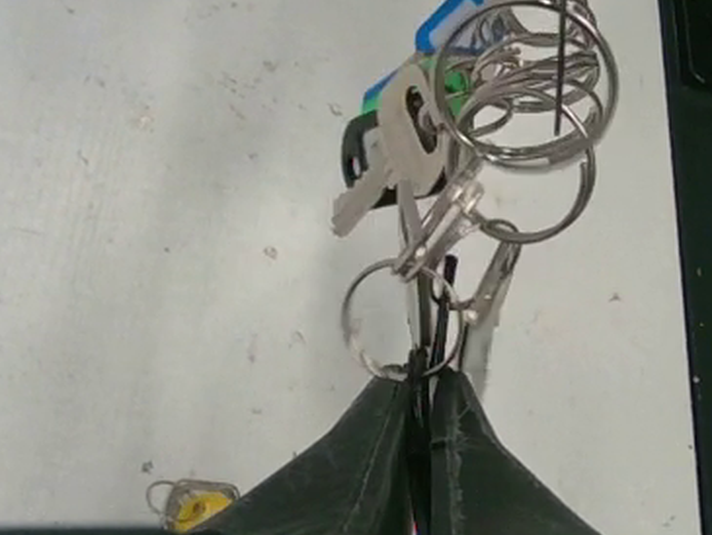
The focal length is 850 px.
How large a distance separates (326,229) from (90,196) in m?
0.09

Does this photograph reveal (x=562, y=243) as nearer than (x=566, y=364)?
No

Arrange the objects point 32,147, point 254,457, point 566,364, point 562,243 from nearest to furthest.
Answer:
point 254,457
point 32,147
point 566,364
point 562,243

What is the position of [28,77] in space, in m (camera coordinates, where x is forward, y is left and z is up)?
(0.344, 0.125, 0.073)

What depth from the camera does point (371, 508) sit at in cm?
8.5

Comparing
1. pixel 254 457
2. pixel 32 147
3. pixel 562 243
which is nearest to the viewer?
pixel 254 457

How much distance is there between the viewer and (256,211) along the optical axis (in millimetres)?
344

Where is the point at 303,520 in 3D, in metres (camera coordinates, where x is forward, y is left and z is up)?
(0.082, 0.005, -0.024)

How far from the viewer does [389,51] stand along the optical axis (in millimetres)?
400

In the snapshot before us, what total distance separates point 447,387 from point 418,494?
18 millimetres

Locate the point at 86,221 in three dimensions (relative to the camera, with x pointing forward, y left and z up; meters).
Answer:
(0.324, 0.097, 0.017)

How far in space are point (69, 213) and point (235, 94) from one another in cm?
8.7

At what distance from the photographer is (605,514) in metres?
0.33

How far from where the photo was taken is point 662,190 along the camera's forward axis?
413 mm

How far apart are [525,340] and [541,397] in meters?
0.03

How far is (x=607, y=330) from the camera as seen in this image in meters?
0.37

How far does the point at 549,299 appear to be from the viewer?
365 millimetres

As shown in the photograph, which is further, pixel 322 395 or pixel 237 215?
pixel 237 215

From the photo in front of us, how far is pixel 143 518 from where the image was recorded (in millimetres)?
283

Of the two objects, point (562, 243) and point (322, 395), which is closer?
point (322, 395)

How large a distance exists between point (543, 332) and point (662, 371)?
0.06 metres

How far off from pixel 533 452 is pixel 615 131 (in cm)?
18.0

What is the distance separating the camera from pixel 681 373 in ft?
1.20
